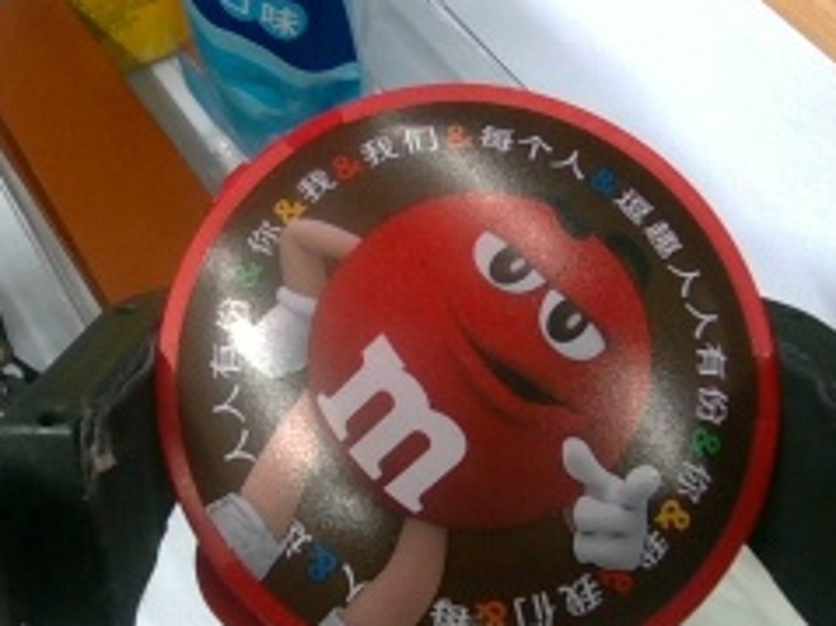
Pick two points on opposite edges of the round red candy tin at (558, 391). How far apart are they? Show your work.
Physical size: about 6.5 cm
Edge pixels: (159, 391), (774, 391)
Size in pixels = 774 - 159 = 615 px
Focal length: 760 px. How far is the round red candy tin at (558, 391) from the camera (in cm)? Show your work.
Depth = focal length * physical size / size in pixels = 760 * 6.5 / 615 = 8.0 cm
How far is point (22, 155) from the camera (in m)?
0.251
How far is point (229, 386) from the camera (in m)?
0.081
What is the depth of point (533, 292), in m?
0.081
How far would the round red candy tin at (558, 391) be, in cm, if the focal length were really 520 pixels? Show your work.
Depth = focal length * physical size / size in pixels = 520 * 6.5 / 615 = 5.5 cm
